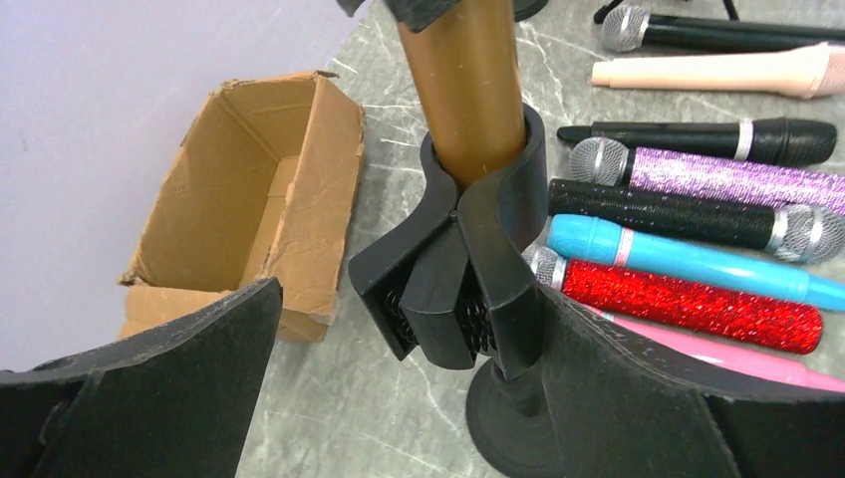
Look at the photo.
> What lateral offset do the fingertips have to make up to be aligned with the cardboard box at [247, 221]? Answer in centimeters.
left: 20.9 cm
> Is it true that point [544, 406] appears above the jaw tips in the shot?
no
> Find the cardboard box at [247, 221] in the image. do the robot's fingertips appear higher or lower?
lower
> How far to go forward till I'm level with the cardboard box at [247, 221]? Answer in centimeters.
26.8 cm
